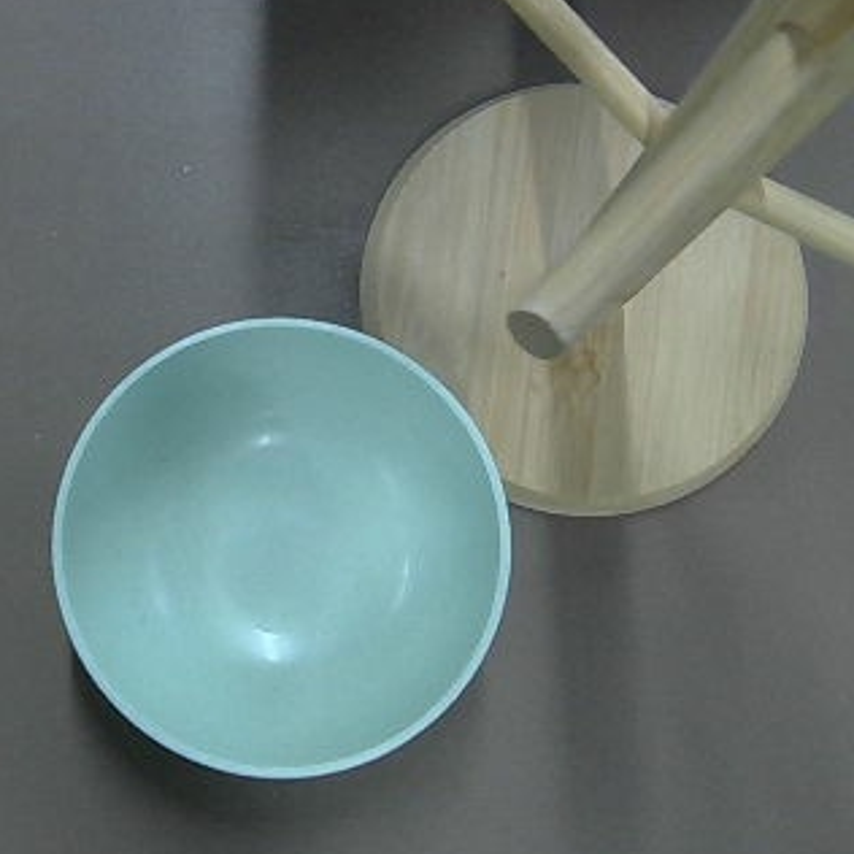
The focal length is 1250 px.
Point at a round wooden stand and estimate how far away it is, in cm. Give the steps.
Pixel: (649, 409)
Opposite edges: (393, 185), (754, 442)
Span in pixels = √((754 - 393)² + (442 - 185)²) = 443 px
True span ≈ 14.8 cm
Distance from the camera = focal length × true span / span in pixels = 1250 × 14.8 / 443 = 41.8 cm
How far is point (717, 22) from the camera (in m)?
0.449
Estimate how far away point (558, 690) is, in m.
0.410
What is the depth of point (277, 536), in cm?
41.3
